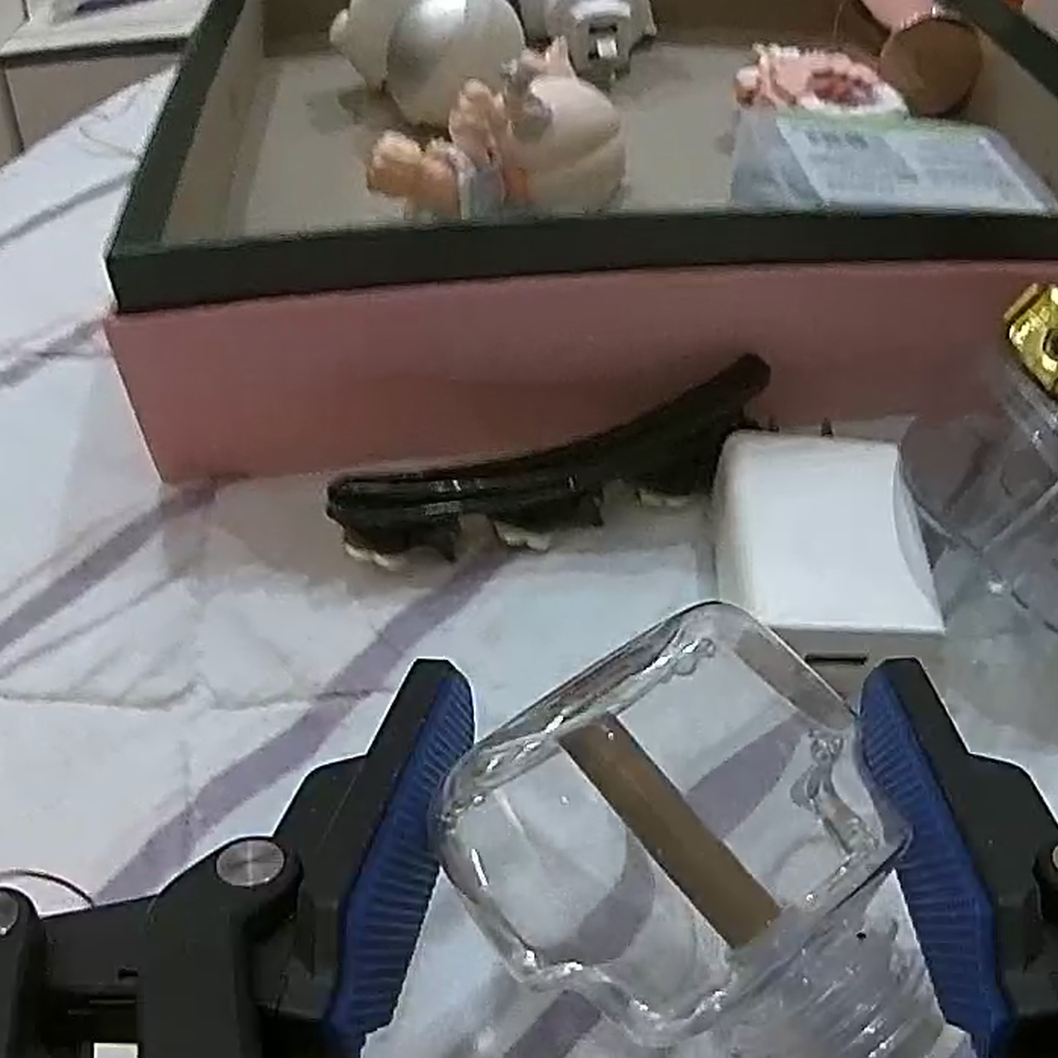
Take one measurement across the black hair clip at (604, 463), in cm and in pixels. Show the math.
Real span ~ 8.8 cm
Edge pixels: (342, 542), (751, 420)
Span in the image = sqrt((751 - 342)**2 + (542 - 420)**2) = 427 px
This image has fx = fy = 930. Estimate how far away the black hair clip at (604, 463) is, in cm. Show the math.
Distance = focal length * real span / span in the image = 930 * 8.8 / 427 = 19.2 cm
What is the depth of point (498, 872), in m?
0.096
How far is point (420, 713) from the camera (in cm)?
9.9
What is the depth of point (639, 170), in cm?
28.2
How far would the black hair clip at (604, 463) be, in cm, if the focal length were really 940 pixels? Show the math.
Distance = focal length * real span / span in the image = 940 * 8.8 / 427 = 19.4 cm
